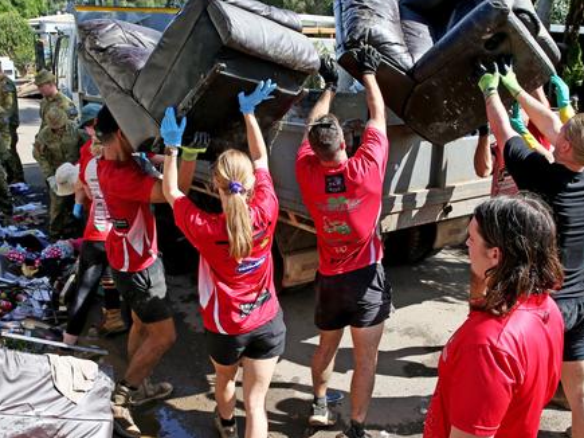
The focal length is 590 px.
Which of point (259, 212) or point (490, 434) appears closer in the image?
point (490, 434)

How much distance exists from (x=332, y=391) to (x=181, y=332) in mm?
1371

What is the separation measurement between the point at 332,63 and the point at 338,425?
214 cm

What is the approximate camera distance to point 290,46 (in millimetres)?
2925

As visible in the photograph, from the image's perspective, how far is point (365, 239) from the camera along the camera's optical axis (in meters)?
3.13

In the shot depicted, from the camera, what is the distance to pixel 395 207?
402 cm

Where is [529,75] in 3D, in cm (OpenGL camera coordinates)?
(130, 78, -326)

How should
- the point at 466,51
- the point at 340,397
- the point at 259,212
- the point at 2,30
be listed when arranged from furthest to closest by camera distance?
the point at 2,30 > the point at 340,397 > the point at 466,51 > the point at 259,212

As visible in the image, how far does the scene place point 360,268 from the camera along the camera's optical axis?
10.3ft

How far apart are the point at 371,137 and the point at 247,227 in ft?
3.06

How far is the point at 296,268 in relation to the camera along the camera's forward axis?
431 cm

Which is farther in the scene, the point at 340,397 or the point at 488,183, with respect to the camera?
the point at 488,183

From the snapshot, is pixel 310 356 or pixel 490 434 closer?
pixel 490 434

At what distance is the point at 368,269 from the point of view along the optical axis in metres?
3.17

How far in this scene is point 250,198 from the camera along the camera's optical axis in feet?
8.71

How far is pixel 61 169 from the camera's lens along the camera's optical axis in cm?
523

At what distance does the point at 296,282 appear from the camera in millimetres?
4374

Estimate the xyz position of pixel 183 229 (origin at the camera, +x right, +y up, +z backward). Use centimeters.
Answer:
(-49, -5, -265)

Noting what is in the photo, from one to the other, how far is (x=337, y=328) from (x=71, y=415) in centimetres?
141

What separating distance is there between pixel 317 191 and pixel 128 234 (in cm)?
113

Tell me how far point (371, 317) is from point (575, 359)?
981 mm

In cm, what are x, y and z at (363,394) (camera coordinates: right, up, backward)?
(38, -93, -315)

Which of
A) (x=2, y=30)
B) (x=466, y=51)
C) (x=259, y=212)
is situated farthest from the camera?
(x=2, y=30)
